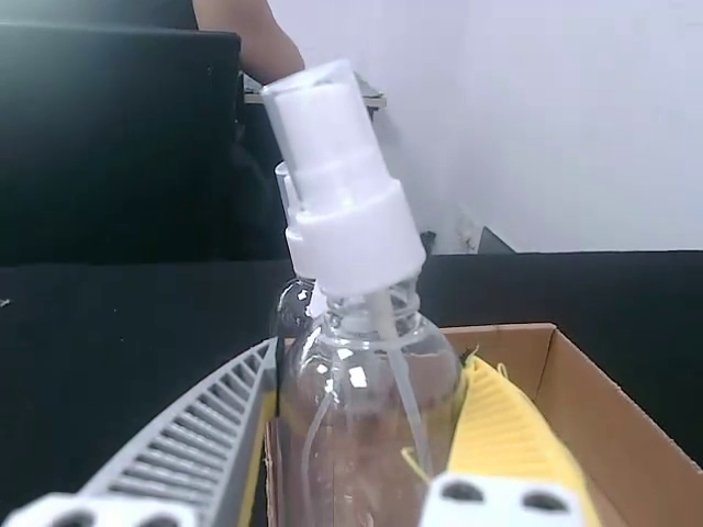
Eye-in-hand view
Prompt: From where the camera stands, is the spot at (53,399) or the spot at (82,163) closer?
Response: spot at (53,399)

Prompt: What distance is the spot at (40,227) from the camera at (centimeters)? Digits only.
Response: 58.3

Prompt: The spot at (25,194) and the spot at (548,455): distance (centimeters)? Digits only.
Response: 61.4

Prompt: Find the distance between the spot at (36,199) and the spot at (53,399). I need it in centimeters. Digits only.
Response: 35.5

